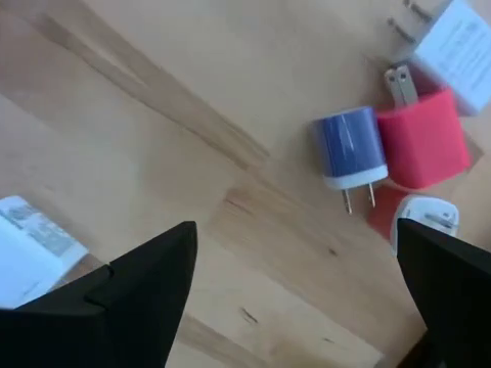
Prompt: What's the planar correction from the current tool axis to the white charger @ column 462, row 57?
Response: right by 3.1 in, then up by 2.2 in

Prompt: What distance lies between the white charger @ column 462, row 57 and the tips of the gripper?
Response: 4.7 in

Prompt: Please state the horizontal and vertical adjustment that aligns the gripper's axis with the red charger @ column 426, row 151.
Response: right by 2.4 in, then up by 0.6 in

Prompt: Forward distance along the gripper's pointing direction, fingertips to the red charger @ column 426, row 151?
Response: 2.1 in

